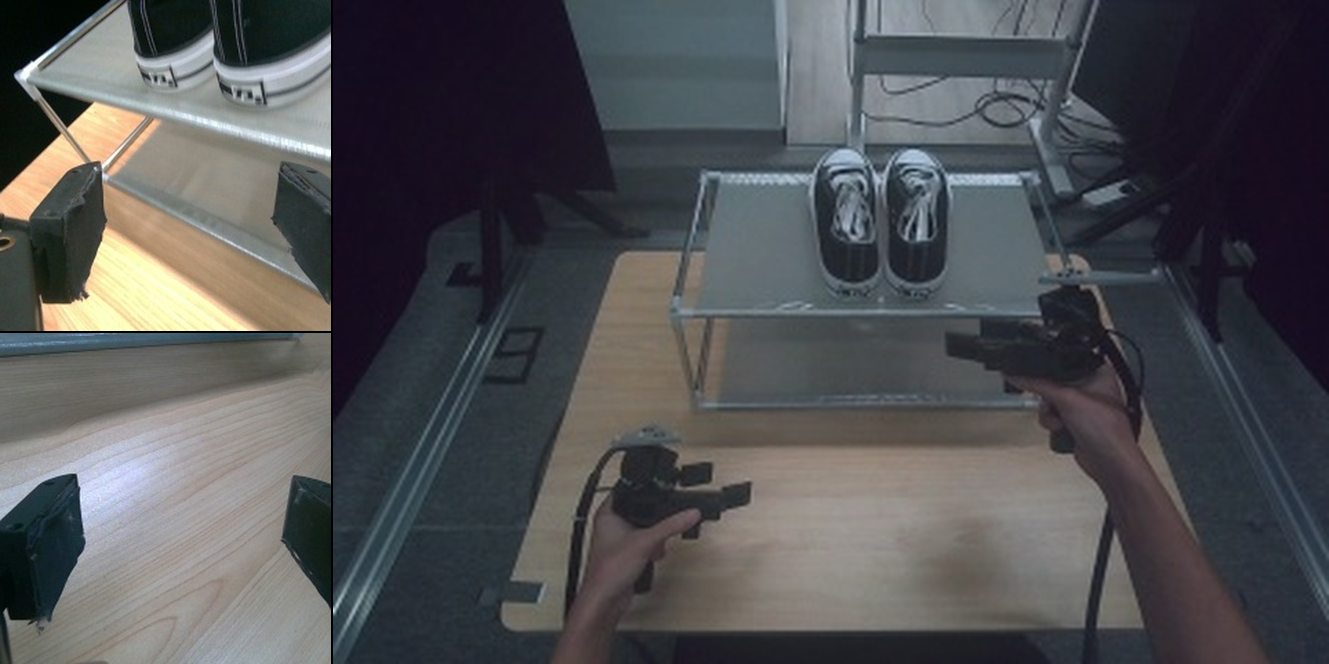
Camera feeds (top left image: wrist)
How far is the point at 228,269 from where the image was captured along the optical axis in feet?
1.043

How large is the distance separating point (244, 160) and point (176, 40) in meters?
0.233

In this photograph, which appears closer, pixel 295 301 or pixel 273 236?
pixel 295 301

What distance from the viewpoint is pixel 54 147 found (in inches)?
23.04

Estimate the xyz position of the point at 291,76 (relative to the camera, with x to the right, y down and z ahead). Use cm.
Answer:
(7.0, -5.0, 16.7)

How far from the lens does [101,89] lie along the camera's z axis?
0.254 meters

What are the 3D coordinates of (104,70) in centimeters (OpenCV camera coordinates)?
(-5.8, -9.0, 28.3)

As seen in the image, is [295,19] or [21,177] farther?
[21,177]

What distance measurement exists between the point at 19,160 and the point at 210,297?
860 millimetres

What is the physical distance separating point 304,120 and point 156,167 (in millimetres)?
296

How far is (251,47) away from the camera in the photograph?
166 mm

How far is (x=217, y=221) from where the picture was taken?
354mm

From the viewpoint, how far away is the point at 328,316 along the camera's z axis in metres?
0.261

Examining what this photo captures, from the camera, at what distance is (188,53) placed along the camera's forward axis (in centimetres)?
20.4

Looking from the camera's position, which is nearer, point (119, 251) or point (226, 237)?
point (226, 237)

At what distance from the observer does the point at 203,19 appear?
0.197 meters

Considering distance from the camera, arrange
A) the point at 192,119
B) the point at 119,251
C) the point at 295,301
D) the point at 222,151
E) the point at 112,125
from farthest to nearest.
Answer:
1. the point at 112,125
2. the point at 222,151
3. the point at 119,251
4. the point at 295,301
5. the point at 192,119

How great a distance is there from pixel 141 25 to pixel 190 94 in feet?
0.185

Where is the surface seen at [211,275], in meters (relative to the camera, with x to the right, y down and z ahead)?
(0.049, 0.117, 0.320)

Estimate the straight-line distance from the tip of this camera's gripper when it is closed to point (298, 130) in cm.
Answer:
8.5

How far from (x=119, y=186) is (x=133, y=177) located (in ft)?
0.082

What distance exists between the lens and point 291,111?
0.571 feet

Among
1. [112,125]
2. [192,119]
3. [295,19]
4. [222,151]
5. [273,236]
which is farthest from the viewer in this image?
[112,125]

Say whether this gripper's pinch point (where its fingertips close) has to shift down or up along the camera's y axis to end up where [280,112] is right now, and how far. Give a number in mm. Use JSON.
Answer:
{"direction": "up", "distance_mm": 38}

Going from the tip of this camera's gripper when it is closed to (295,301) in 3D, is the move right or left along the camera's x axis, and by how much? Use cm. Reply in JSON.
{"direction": "right", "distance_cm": 11.3}

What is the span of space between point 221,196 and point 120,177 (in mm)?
162

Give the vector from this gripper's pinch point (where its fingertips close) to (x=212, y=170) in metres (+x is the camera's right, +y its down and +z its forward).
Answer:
(0.056, 0.000, 0.294)
